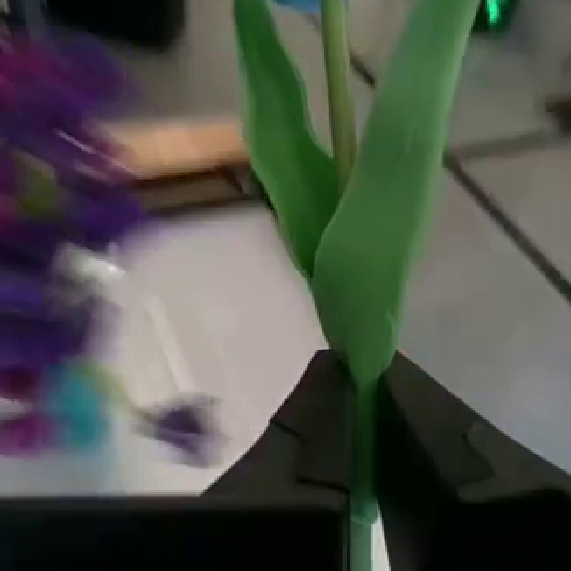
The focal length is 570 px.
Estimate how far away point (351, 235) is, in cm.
9.4
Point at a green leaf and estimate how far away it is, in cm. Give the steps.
Position in the image: (377, 226)
Edges: (357, 165), (433, 184)
Size in the image = √((433 - 357)² + (184 - 165)²) = 78 px
True size ≈ 1.3 cm
Distance = focal length × true size / size in the image = 570 × 1.3 / 78 = 9.5 cm
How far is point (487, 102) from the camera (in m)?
2.597
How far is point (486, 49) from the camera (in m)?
2.956
